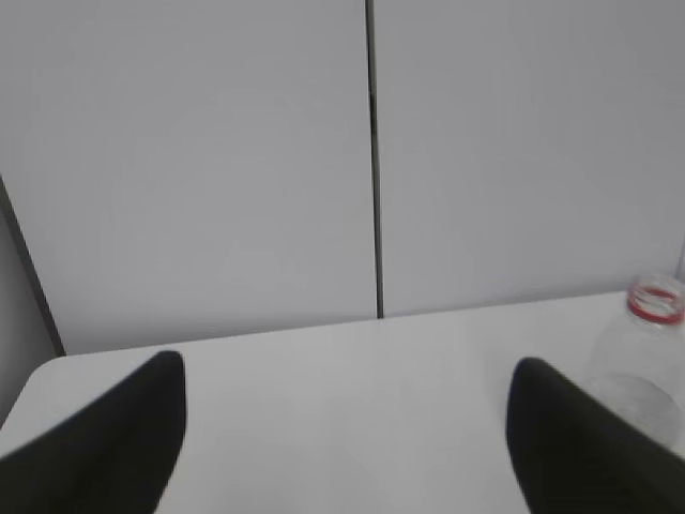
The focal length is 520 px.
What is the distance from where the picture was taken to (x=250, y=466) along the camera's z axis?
478 millimetres

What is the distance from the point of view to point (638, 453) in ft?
0.265

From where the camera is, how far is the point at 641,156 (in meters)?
0.581

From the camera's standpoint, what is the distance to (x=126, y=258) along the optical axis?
1.965 feet

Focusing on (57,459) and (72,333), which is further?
(72,333)

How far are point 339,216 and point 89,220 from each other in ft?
0.892

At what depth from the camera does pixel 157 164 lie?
1.806 feet

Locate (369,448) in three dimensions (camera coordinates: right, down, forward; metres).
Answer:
(0.023, 0.193, 0.494)

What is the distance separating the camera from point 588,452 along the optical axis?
87 millimetres

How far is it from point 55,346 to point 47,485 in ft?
2.303

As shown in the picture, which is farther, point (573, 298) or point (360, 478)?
point (573, 298)

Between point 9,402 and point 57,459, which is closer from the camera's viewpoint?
point 57,459

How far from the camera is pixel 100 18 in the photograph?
485 millimetres

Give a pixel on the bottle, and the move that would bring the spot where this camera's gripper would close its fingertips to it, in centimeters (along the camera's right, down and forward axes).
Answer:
(648, 359), offset (30.3, 8.6, 41.5)

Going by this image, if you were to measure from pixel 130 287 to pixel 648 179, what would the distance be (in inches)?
23.78

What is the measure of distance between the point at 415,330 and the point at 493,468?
0.202 metres

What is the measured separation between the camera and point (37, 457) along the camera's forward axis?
0.251 ft

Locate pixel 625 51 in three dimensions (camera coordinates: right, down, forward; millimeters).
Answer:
(279, -190, 529)
